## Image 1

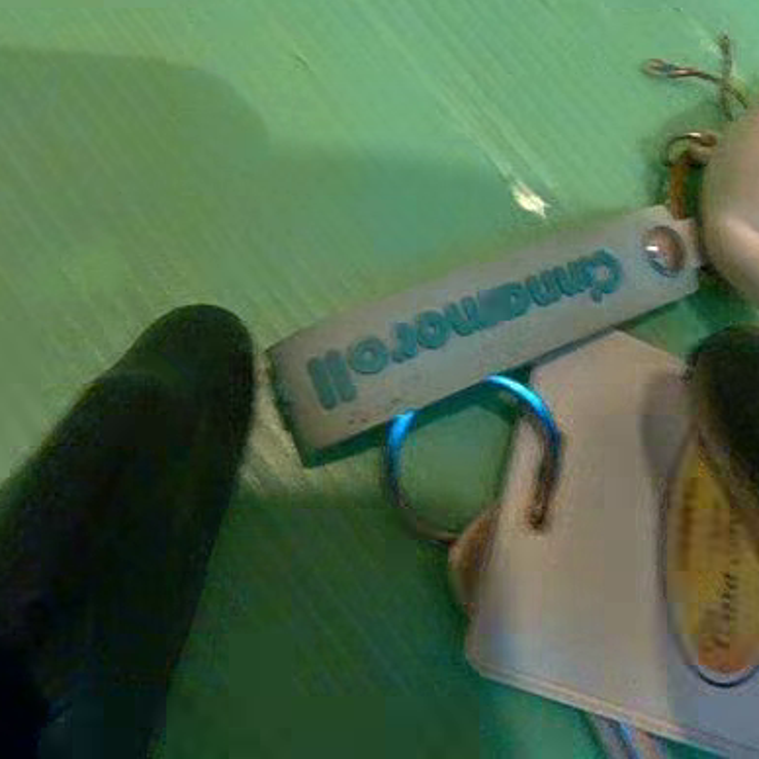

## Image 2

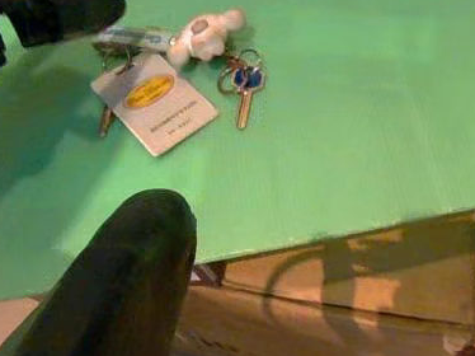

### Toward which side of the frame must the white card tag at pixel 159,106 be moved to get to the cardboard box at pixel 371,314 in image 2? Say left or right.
right

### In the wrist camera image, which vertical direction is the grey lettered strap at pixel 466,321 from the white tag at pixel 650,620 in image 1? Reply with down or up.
up

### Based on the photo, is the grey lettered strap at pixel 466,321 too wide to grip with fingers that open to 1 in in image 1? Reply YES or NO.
NO

